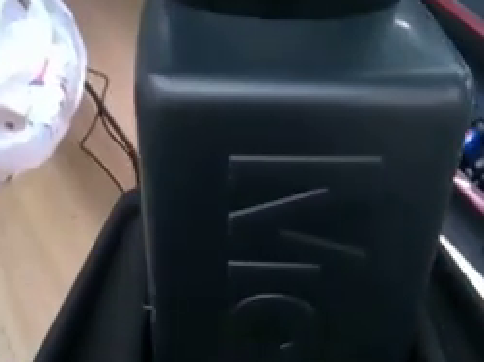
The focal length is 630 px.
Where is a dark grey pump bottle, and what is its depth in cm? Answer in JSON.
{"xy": [305, 76], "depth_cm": 6.3}
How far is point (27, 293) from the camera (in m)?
0.33
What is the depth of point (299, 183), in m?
0.07
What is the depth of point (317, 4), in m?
0.07
